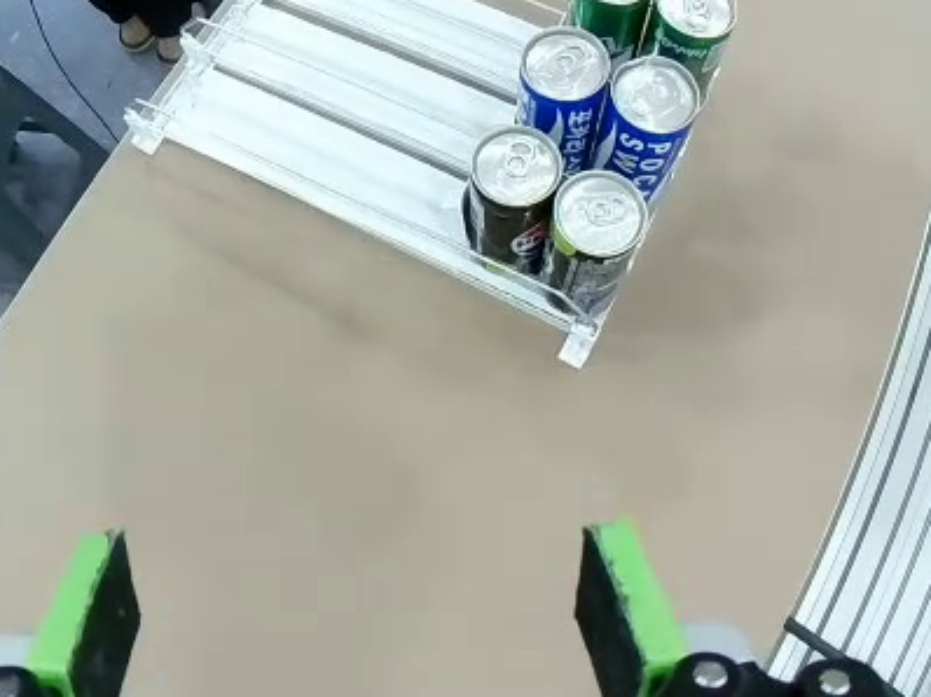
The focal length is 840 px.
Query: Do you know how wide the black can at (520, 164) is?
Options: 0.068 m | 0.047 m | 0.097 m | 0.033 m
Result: 0.047 m
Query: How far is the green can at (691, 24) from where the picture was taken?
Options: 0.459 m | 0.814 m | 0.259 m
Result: 0.459 m
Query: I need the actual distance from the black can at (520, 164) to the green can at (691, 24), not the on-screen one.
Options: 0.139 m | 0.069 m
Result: 0.139 m
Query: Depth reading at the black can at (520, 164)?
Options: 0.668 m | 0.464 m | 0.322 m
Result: 0.464 m
